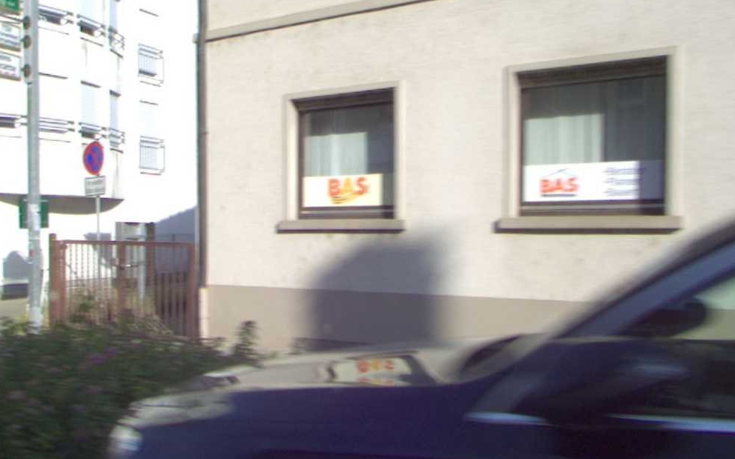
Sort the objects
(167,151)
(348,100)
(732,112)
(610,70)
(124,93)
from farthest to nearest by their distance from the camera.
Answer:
(167,151)
(124,93)
(348,100)
(610,70)
(732,112)

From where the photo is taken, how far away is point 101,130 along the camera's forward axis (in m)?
19.6

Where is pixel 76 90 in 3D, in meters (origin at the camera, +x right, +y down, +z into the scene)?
(-7.67, -3.55, 18.52)

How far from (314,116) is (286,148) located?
65 centimetres

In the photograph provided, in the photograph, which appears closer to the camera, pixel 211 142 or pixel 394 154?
pixel 394 154

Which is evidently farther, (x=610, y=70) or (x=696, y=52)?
(x=610, y=70)

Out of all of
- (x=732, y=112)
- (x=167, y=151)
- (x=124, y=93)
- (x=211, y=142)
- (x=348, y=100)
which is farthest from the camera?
(x=167, y=151)

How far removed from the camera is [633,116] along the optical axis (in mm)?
7576

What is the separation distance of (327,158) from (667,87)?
3.77 metres

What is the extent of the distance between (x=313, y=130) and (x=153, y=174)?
14429 millimetres

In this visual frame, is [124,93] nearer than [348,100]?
No

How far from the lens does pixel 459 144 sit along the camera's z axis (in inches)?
307

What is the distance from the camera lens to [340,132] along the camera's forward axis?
29.5ft

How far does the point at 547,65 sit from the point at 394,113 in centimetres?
190

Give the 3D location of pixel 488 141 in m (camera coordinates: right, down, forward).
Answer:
(1.21, -0.86, 7.70)

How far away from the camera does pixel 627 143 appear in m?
7.61

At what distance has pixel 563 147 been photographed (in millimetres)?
7888

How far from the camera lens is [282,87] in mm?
8791

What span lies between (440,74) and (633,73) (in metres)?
1.85

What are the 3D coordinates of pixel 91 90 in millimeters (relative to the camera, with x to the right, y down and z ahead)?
(-7544, -3647, 19207)

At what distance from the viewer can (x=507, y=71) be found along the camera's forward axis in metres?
7.61

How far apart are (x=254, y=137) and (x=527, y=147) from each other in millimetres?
3285

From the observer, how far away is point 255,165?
9.02 metres
